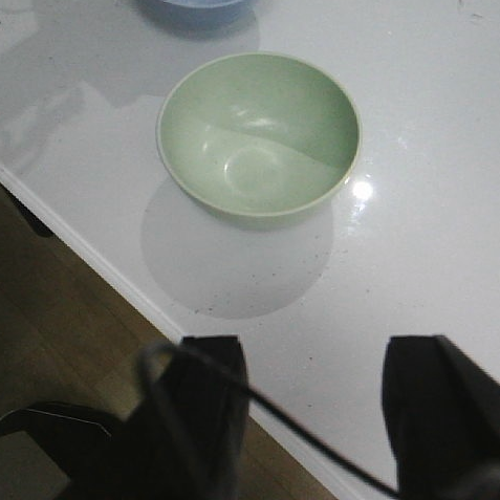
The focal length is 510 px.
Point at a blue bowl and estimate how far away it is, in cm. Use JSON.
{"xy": [178, 15], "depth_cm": 42.5}
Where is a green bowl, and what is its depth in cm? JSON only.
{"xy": [258, 130], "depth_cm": 38.9}
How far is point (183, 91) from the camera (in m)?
0.348
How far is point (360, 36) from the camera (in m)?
0.468
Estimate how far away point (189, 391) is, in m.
0.090
